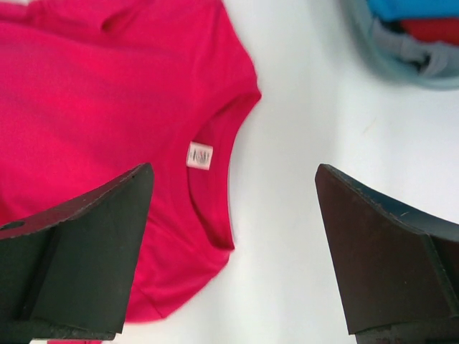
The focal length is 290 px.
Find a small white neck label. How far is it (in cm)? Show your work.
Pixel: (199, 153)
Opposite edges: (187, 153), (211, 158)
Span in pixels = √((211 - 187)² + (158 - 153)²) = 25 px
Real span ≈ 2.8 cm
Distance = focal length × real span / span in pixels = 290 × 2.8 / 25 = 32.5 cm
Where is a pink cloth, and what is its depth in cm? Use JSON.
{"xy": [112, 84], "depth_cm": 34.7}
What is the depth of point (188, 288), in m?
0.312
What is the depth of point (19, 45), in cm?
35.1
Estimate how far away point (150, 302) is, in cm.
30.4
